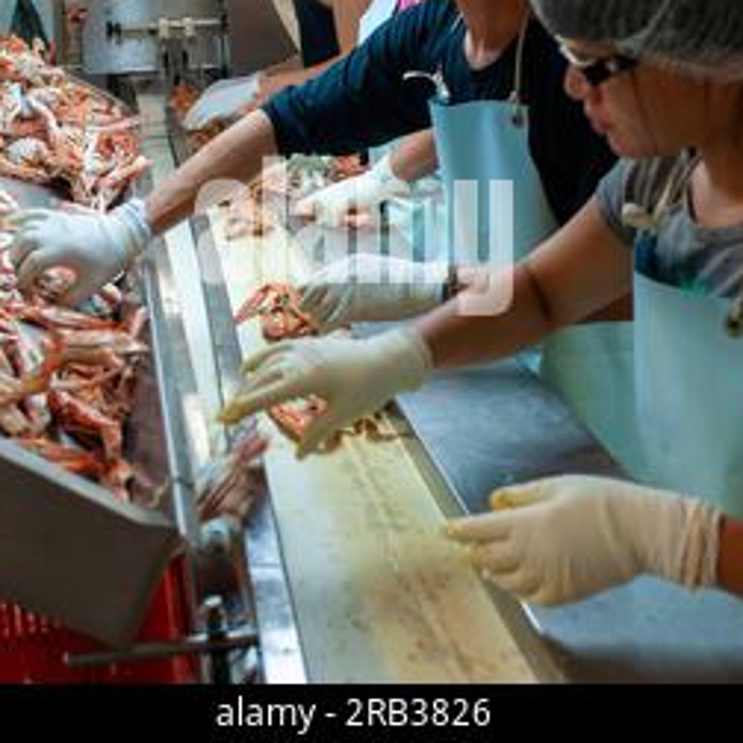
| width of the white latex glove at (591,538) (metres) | 0.1 |
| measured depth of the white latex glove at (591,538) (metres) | 1.3 |
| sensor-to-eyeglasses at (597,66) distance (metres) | 1.4 |
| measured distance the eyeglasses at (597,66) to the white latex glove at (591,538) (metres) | 0.4 |
